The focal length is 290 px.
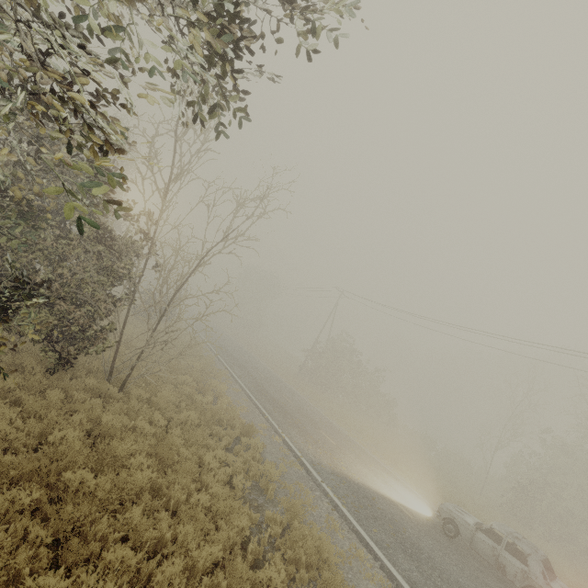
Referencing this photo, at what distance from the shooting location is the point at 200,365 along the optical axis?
666 inches

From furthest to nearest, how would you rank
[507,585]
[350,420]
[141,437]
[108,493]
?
[350,420] > [507,585] > [141,437] > [108,493]

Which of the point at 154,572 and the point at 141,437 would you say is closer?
the point at 154,572

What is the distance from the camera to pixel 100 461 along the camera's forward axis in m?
6.40

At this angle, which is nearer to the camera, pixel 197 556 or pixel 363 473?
pixel 197 556

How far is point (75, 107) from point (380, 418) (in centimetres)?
3329

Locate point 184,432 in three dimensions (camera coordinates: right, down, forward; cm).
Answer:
(-361, 455, 966)

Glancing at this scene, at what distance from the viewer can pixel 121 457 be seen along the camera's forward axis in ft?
22.3

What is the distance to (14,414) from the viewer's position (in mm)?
6398

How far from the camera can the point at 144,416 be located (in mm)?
8961

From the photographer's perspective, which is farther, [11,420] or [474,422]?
[474,422]

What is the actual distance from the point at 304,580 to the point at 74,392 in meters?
7.63

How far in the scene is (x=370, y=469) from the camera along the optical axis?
1446 centimetres

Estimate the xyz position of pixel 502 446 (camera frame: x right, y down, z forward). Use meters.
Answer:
(15.54, 11.35, 21.95)

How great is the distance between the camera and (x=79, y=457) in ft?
19.9

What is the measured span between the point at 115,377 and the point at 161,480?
4.61 meters

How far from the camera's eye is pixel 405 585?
7.25 m

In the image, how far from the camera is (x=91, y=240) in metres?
8.80

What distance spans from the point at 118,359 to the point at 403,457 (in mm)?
19282

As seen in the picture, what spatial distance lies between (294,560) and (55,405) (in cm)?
697

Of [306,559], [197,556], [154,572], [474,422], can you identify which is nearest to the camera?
[154,572]
